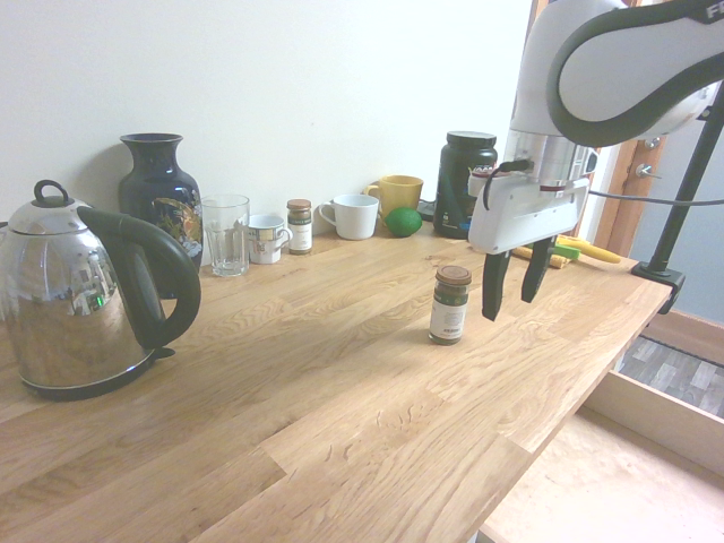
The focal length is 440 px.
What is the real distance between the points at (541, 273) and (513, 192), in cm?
17.0
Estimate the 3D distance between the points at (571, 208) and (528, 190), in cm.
11.7
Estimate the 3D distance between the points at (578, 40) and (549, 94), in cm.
4.3
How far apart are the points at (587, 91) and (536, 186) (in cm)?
15.9
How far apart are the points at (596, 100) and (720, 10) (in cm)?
8.4
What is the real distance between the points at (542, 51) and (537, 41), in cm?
1.3
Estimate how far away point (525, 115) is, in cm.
48.0
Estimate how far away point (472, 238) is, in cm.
49.3
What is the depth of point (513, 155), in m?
0.50
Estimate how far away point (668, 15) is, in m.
0.31
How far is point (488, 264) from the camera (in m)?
0.53
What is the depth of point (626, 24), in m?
0.33
